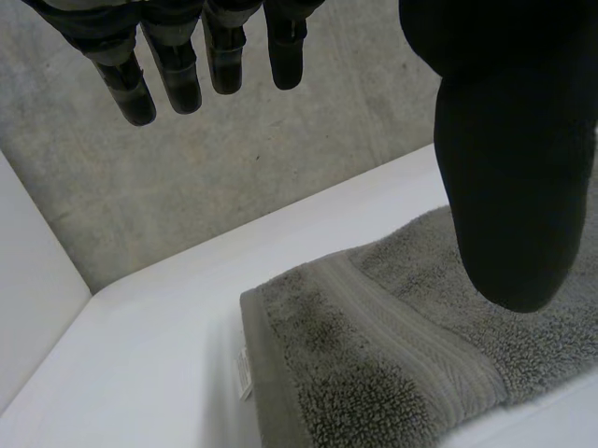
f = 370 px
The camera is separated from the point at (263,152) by 25 inches.
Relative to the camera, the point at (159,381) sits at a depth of 12 inches.
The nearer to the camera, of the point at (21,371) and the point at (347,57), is the point at (21,371).
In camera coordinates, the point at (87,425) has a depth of 11 inches.
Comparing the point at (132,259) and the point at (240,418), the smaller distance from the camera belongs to the point at (240,418).
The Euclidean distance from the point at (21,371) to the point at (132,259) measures 10 inches.
